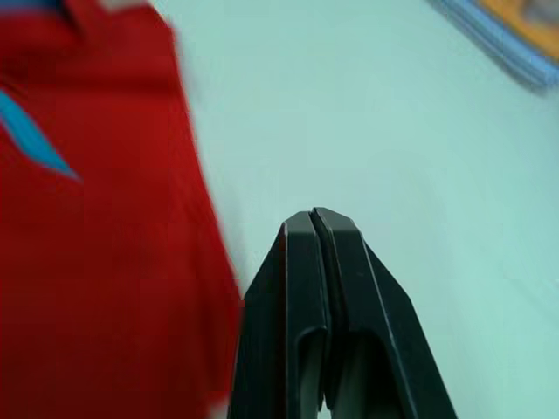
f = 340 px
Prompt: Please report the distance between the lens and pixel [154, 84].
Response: 16.7 cm

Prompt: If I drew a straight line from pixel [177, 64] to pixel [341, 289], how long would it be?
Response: 15.8 cm

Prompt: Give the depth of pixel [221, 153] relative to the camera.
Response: 14.6 cm

